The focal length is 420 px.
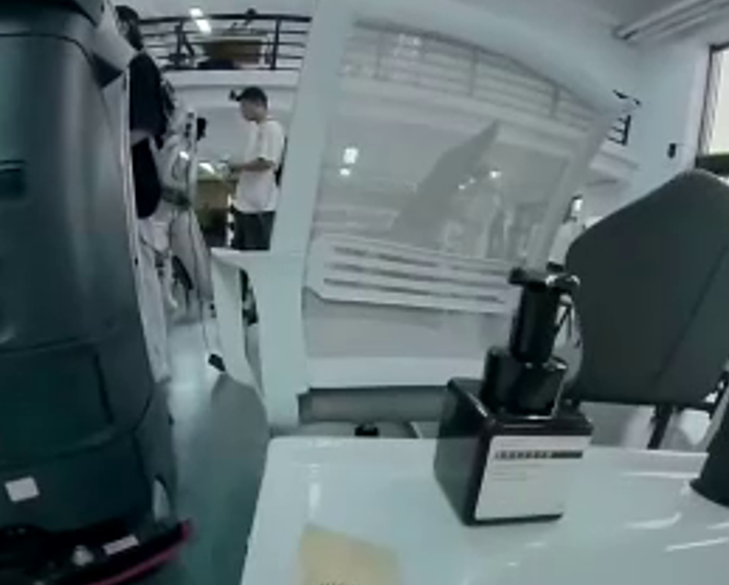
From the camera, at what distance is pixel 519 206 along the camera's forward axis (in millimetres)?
641

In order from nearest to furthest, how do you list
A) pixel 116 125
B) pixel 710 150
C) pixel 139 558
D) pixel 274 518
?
pixel 274 518
pixel 139 558
pixel 116 125
pixel 710 150

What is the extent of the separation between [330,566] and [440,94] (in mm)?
527

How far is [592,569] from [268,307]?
1.505ft

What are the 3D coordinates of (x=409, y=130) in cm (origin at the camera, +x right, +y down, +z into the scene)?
(5.2, -20.0, 54.7)

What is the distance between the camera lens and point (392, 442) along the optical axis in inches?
10.71

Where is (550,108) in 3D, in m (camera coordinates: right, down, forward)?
(0.235, -0.257, 0.562)

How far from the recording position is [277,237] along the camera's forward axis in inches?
21.75

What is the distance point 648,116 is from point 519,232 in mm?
5815

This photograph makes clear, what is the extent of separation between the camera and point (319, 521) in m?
0.19

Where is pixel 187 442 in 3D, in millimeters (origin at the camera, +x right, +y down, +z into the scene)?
(-563, 434, 1224)

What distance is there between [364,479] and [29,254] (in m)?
0.59

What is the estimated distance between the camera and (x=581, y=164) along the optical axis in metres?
0.63

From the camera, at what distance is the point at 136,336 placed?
79.8cm

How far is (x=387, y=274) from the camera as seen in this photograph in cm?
60.8

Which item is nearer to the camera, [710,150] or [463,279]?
[463,279]

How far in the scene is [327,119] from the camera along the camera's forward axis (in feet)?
1.71

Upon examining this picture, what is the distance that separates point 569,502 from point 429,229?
44.5cm

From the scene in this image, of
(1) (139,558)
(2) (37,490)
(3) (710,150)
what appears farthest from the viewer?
(3) (710,150)

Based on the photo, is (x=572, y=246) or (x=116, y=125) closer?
(x=572, y=246)

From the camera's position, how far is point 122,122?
2.586 feet

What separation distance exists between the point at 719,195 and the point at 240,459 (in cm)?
125.1

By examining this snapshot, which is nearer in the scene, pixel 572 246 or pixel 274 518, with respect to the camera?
pixel 274 518
